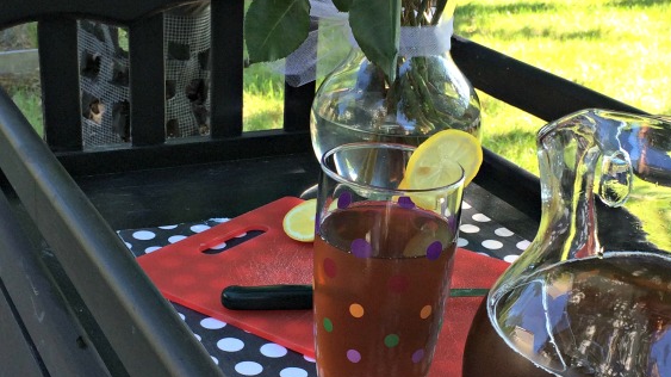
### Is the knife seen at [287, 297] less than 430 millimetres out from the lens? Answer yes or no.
No

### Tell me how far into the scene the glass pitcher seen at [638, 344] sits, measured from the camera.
About 805 millimetres

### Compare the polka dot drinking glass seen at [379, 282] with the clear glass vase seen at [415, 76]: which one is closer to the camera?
The polka dot drinking glass

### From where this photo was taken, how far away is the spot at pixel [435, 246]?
About 897 millimetres

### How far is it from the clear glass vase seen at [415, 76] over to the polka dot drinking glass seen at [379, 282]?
About 198 millimetres

